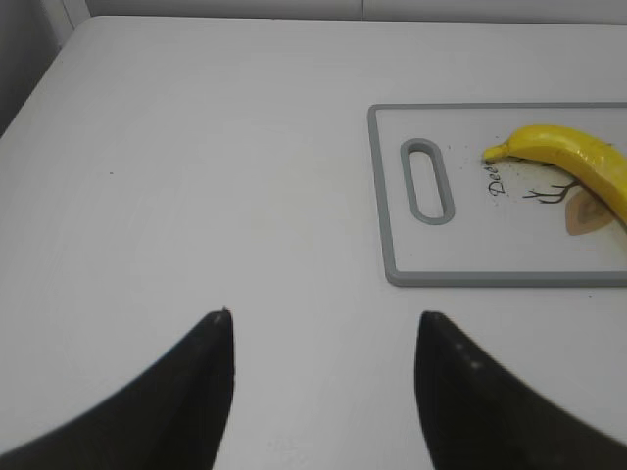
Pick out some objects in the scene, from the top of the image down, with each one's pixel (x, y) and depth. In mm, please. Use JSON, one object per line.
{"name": "yellow banana", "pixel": [598, 164], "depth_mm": 427}
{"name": "white cutting board", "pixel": [499, 234], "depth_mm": 414}

